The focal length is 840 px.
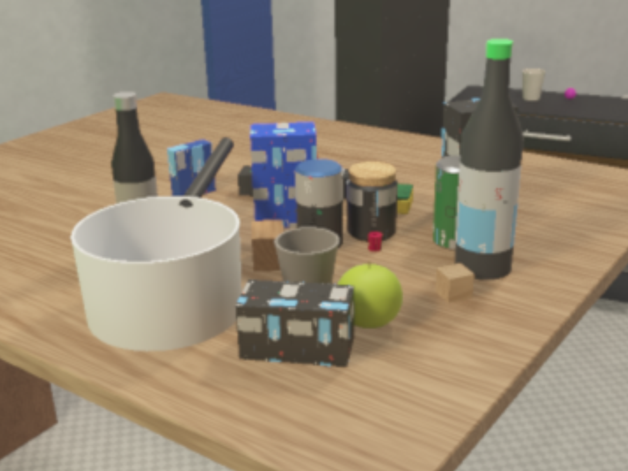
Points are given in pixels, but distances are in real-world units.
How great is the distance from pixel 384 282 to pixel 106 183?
0.698 meters

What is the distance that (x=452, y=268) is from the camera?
1.067 meters

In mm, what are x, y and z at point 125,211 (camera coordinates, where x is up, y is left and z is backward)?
(31, 245, -1080)

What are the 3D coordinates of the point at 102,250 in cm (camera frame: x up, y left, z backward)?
(-1.9, 27.2, -106.7)

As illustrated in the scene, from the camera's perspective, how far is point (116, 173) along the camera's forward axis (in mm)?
1140

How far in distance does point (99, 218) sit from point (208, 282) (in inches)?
7.72

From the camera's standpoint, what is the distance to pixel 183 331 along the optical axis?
0.958 metres

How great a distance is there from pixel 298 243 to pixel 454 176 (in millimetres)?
238

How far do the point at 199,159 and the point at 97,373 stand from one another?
1.800 feet

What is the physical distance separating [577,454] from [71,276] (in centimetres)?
157.5

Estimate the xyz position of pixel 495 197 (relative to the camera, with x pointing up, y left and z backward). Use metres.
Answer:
(0.047, -0.225, -1.060)

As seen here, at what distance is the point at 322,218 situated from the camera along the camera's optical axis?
116.6 cm

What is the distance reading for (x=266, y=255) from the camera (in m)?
1.135

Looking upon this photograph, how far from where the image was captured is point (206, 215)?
42.70 inches

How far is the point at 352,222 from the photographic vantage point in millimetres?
1221

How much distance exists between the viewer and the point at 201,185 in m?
1.119

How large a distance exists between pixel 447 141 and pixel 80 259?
1.954ft

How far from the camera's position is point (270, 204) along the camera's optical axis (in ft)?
4.138
